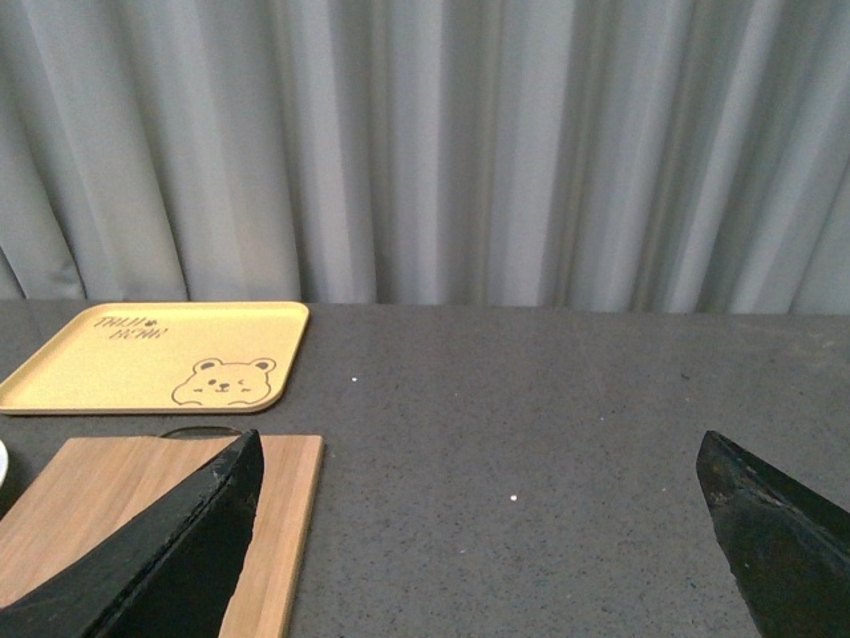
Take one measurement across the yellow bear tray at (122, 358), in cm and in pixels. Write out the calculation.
Actual span ≈ 30.8 cm
Edges: (29, 358), (293, 357)
Span in pixels = √((293 − 29)² + (358 − 357)²) = 264 px
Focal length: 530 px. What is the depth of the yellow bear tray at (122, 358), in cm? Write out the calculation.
Distance from the camera = focal length × actual span ÷ span in pixels = 530 × 30.8 ÷ 264 = 61.8 cm
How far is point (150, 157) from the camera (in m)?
0.656
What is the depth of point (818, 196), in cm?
63.6
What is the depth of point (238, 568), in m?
0.090
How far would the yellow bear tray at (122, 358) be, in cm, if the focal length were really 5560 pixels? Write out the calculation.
Distance from the camera = focal length × actual span ÷ span in pixels = 5560 × 30.8 ÷ 264 = 648.7 cm
